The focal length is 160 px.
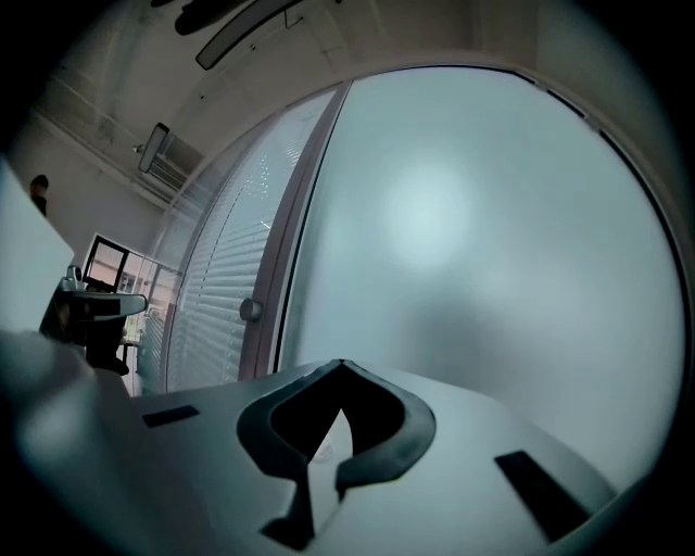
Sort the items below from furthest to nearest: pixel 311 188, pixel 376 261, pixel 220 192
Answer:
pixel 220 192 > pixel 311 188 > pixel 376 261

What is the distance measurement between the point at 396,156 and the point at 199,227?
2.124 feet

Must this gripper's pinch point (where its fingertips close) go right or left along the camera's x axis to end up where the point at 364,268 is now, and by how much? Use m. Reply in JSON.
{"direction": "right", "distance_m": 0.031}

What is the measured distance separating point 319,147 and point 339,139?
6.6cm

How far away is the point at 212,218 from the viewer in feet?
1.430

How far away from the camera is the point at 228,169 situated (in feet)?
1.857

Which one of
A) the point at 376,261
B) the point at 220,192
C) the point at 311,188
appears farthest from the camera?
the point at 220,192

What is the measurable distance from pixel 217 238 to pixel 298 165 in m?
0.284

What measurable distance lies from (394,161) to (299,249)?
230 mm

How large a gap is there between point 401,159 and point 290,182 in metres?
0.217

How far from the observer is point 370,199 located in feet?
0.784

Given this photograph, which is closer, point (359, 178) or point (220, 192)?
point (359, 178)

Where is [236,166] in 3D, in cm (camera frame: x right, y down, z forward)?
(-46.2, -48.2, 53.3)

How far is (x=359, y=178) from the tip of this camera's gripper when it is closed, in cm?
28.2

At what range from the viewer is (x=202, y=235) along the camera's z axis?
427 millimetres

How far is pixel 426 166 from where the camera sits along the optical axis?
0.223m

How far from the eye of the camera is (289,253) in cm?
22.7

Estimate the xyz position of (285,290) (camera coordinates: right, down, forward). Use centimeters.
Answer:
(-8.3, 1.3, 21.5)

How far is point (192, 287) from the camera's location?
13.99 inches

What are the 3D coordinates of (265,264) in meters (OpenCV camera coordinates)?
(-0.124, -0.025, 0.238)

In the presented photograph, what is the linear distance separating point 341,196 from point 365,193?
0.042 m

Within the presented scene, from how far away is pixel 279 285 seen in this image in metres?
0.213

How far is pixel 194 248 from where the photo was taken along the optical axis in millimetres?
421

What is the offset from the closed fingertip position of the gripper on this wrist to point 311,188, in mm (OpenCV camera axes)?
(-56, -221, 165)
